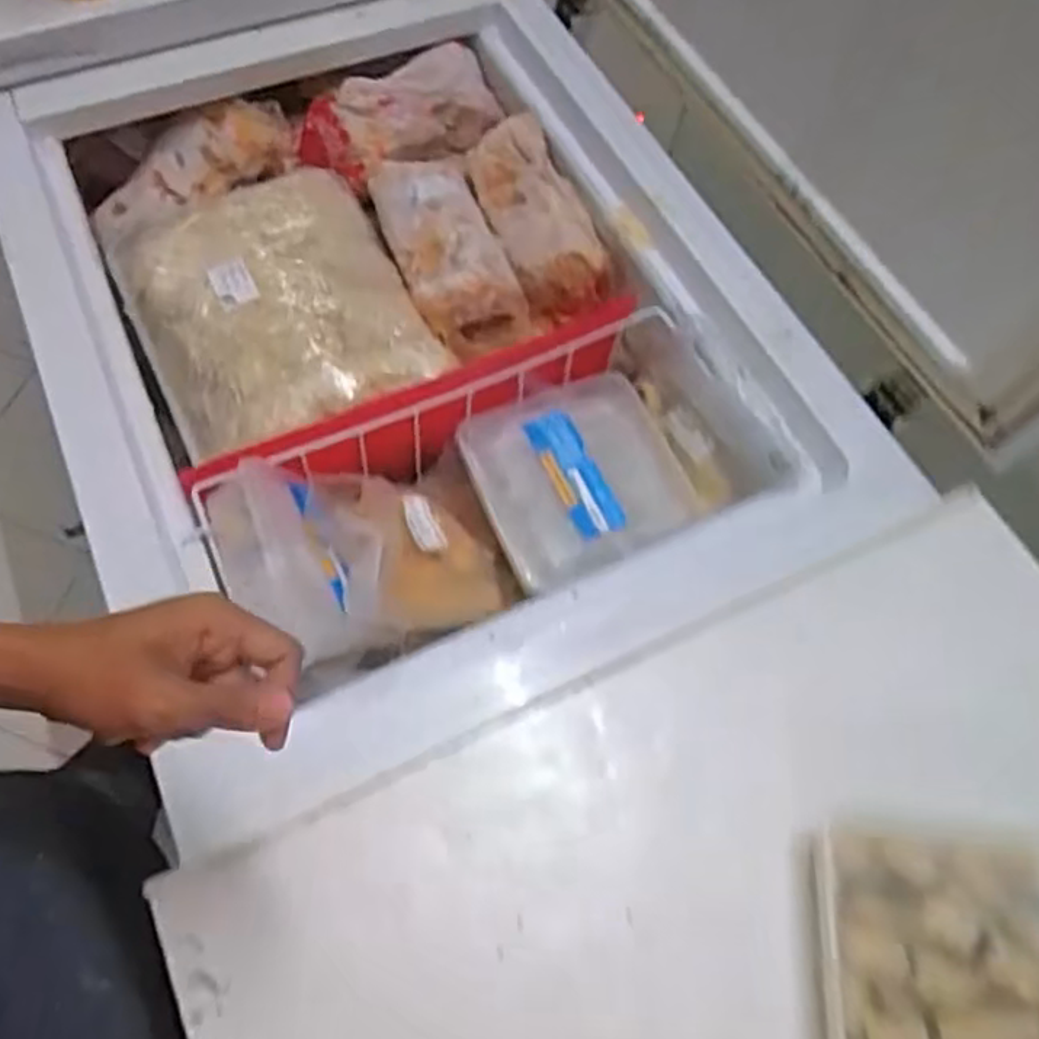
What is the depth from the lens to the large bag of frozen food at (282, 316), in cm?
97.5
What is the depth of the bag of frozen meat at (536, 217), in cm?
104.0
